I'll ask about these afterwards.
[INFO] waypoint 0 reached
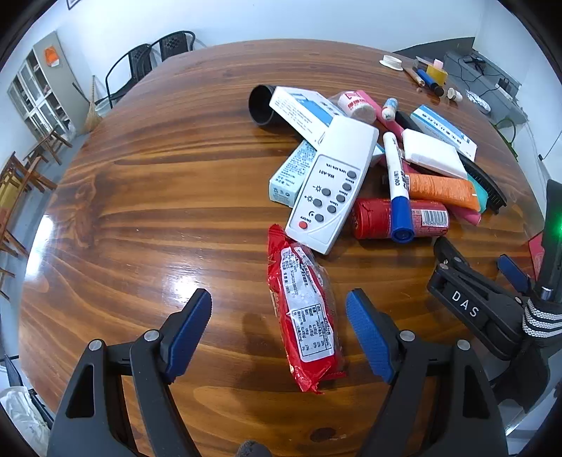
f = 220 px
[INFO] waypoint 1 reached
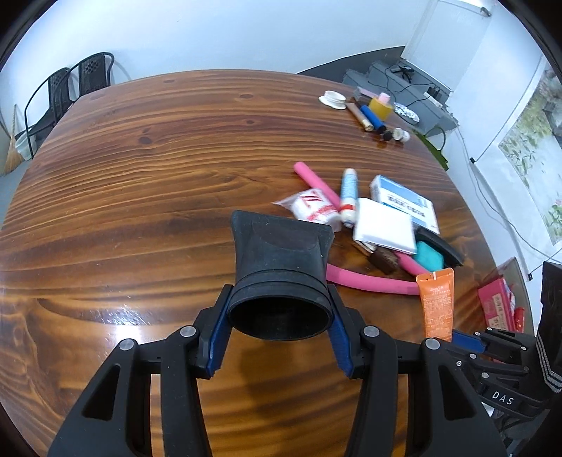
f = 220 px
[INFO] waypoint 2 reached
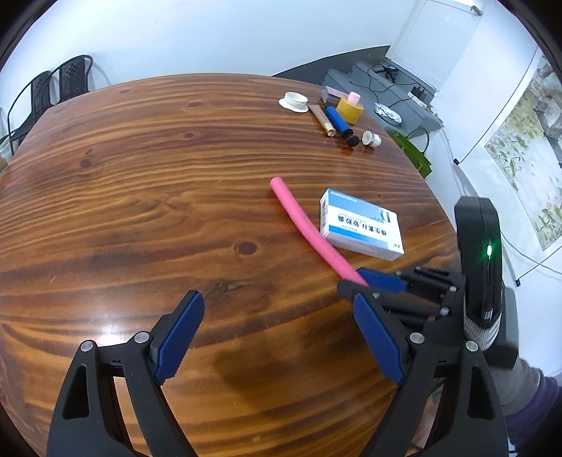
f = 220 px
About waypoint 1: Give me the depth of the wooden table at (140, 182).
22.2 cm

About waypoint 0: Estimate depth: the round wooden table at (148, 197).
20.1 cm

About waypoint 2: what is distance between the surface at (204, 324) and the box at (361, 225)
19.8 cm

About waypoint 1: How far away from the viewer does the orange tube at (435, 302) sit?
14.7 cm

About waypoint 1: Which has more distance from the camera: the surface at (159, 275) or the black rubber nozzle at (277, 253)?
The surface at (159, 275)

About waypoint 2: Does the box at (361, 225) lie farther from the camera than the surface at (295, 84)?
Nope

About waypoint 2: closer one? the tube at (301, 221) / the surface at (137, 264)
The surface at (137, 264)

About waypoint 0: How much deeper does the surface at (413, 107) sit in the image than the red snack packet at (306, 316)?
15.0 cm

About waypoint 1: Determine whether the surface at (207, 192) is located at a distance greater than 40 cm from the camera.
Nope

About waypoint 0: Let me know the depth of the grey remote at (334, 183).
14.0 cm

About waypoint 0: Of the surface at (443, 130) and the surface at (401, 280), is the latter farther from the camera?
Nope

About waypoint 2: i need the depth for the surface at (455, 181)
93.5 cm

